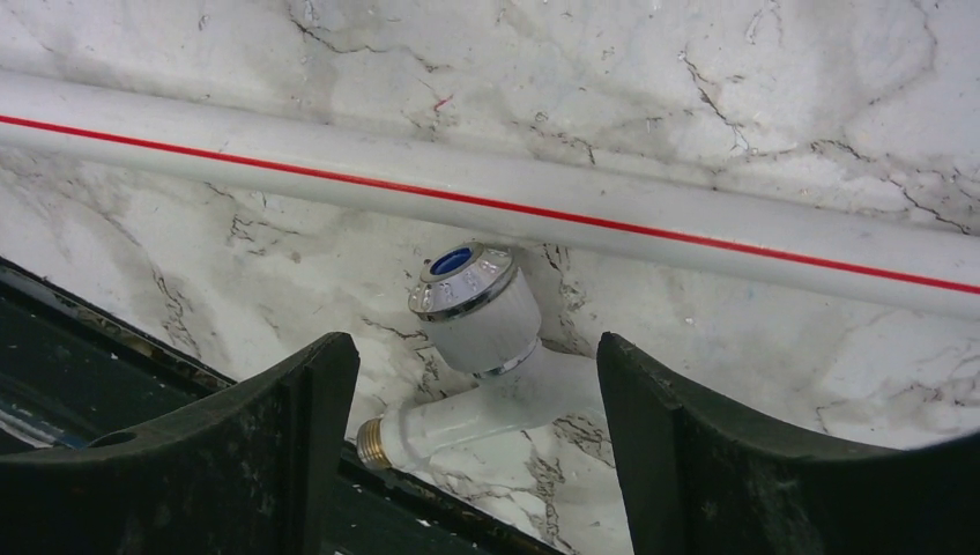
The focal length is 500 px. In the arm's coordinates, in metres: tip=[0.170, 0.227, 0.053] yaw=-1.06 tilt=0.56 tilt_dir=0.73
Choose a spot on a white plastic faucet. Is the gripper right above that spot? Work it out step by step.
White plastic faucet: at (485, 348)
Where the gripper would land: (477, 338)
Error right in the image ~ 0.003 m
Error up in the image ~ -0.004 m
Image right, in the arm's axes = (cos(yaw), sin(yaw)) = (cos(-1.06), sin(-1.06)) = (0.489, -0.872)
Image up, in the arm's axes = (-sin(yaw), cos(yaw)) = (0.872, 0.489)
Move = error right * image right + error up * image up = 0.003 * (0.489, -0.872) + (-0.004) * (0.872, 0.489) = (-0.002, -0.005) m
Goal = tip + move = (0.170, 0.227) + (-0.002, -0.005) = (0.168, 0.222) m
Length of the move = sqrt((-0.002)**2 + (-0.005)**2) = 0.005 m
Lined up (within 0.02 m)? 0.005 < 0.02, so yes
